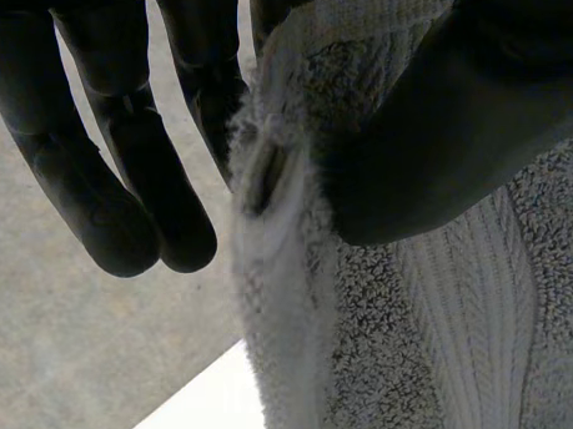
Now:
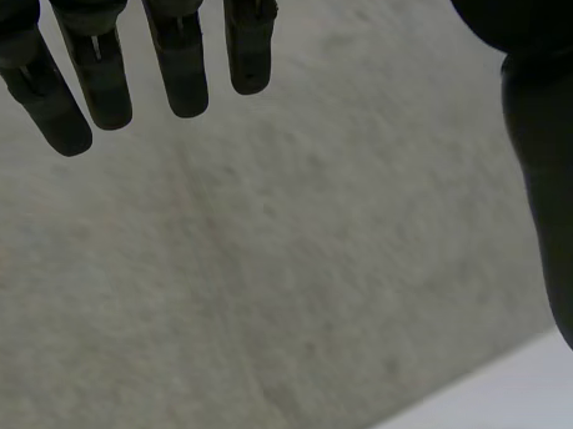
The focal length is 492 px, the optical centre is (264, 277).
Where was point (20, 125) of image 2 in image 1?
out of view
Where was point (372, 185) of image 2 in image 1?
out of view
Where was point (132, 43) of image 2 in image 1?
out of view
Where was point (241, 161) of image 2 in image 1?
out of view
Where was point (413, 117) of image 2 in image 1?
out of view
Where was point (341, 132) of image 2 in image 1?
out of view
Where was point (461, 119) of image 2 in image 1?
out of view
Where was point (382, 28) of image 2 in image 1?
out of view
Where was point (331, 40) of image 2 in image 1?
out of view
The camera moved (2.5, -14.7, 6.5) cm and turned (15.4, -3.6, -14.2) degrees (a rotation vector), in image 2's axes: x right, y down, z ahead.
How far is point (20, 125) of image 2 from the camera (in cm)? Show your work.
In image 1: out of view, so can't triangulate
Depth ≈ 59.1 cm
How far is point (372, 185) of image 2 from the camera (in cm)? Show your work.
In image 1: out of view, so can't triangulate
Depth ≈ 74.4 cm
